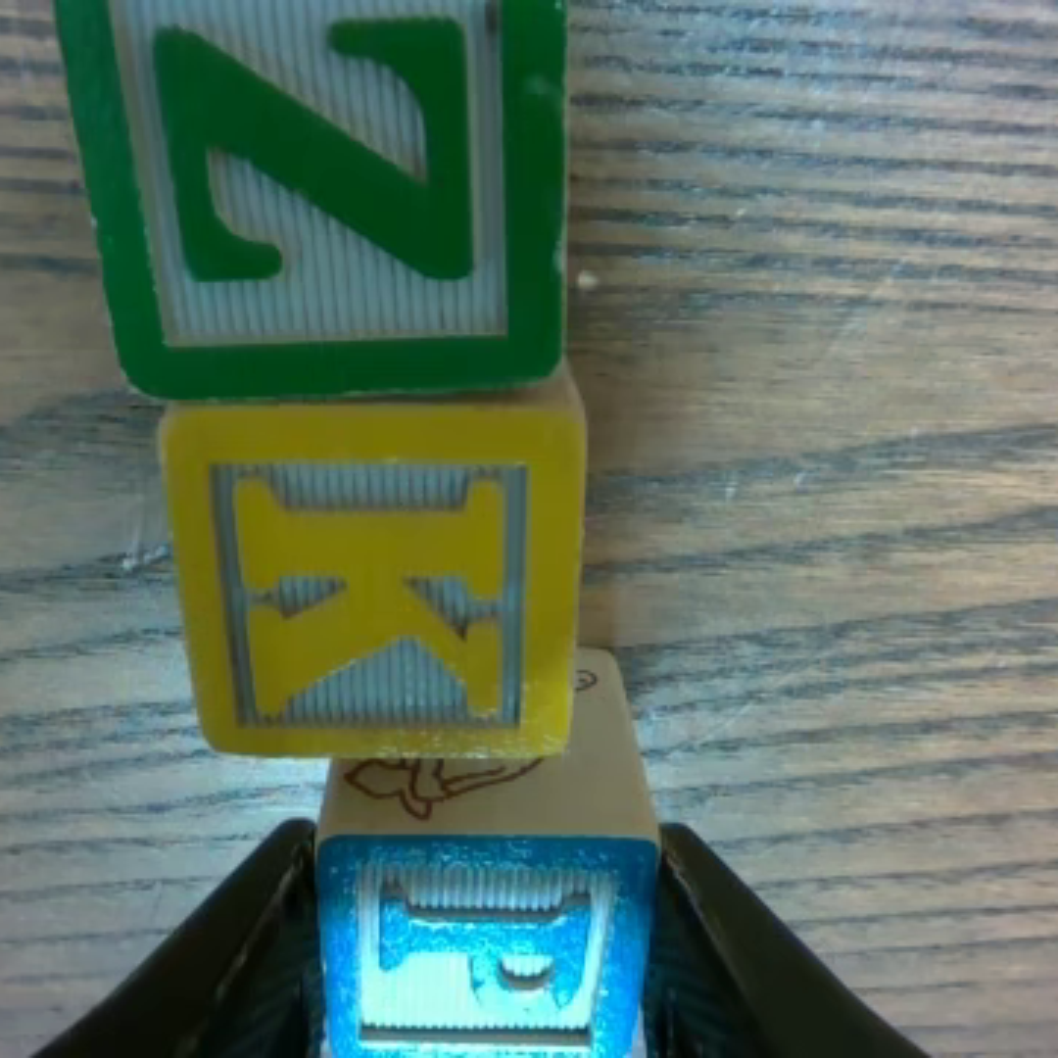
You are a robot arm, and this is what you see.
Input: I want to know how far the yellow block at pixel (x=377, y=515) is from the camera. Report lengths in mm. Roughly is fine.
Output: Around 69 mm.
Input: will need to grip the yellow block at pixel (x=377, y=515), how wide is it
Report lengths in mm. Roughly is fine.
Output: Around 30 mm.
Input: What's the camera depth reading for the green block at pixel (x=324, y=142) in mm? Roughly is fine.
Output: Around 58 mm.
